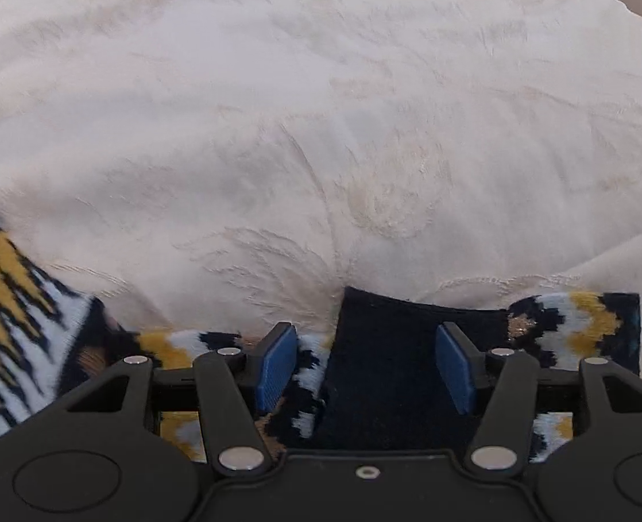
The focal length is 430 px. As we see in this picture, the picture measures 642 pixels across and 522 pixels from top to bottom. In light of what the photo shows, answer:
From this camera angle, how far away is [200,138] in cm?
18.1

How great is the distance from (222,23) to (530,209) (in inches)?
8.32

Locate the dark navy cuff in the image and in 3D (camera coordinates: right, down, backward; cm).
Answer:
(382, 363), at (1.9, 3.3, -13.5)

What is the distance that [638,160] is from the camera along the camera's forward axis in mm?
165

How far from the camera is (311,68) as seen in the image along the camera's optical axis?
8.56 inches

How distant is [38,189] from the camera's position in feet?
0.517

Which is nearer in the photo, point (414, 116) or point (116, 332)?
point (116, 332)

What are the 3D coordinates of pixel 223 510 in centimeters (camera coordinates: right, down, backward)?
(-1.4, 3.3, -4.9)

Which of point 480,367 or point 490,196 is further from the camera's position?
point 490,196

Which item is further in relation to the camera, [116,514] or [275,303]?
[275,303]

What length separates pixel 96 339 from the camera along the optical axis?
0.422 feet

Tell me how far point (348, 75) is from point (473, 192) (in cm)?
10.0

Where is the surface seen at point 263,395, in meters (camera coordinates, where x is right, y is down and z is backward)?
(-0.013, 0.030, -0.091)

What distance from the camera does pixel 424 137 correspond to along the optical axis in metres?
0.191

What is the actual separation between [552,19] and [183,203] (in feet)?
1.234

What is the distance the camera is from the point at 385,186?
0.174m

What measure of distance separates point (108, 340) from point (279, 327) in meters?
0.060

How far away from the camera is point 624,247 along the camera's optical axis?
0.143m
